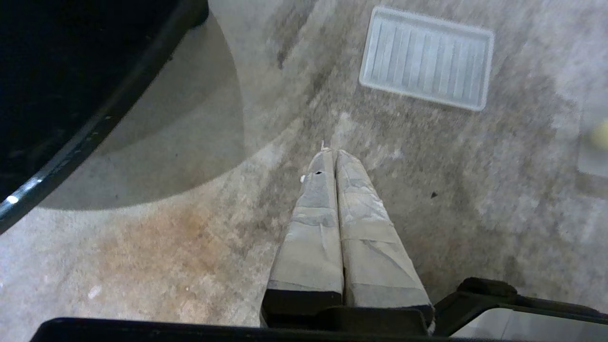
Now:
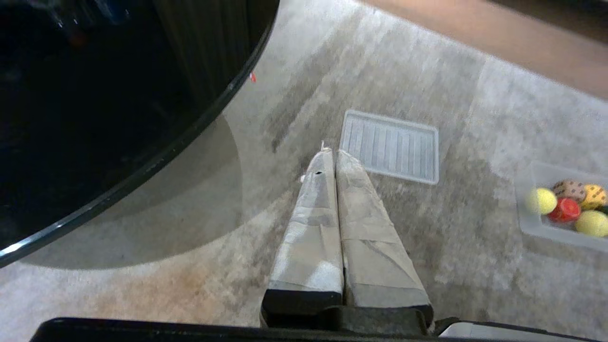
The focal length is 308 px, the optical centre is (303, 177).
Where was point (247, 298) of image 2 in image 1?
[254, 241]
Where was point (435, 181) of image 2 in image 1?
[480, 106]
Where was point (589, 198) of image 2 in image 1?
out of view
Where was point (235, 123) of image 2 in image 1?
[231, 28]
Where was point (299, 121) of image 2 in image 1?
[311, 24]
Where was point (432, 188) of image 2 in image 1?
[475, 115]
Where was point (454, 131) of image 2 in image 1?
[516, 35]
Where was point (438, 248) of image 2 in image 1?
[471, 188]
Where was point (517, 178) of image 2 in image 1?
[587, 101]
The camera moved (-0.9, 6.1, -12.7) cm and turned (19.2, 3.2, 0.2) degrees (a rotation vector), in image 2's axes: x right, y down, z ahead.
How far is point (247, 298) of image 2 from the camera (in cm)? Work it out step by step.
Match in image 1: (254, 241)
Lens distortion: small
Corrected for the turn = (254, 241) rotated by (-19.2, -3.2, -0.2) degrees = (228, 363)
Parallax in y = 363 − 298 = 65 px
Pixels from centre = 363 − 177 = 186 px
Depth = (focal length × move down − pixels from centre × move ahead) ÷ parallax = (308 × 6.1 − 186 × (-12.7)) ÷ 65 = (1878.8 − (-2362.2)) ÷ 65 = 4241 ÷ 65 = 65.2 cm
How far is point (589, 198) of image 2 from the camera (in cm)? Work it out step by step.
Match in image 1: out of view, so can't triangulate
Estimated depth ≈ 76.9 cm
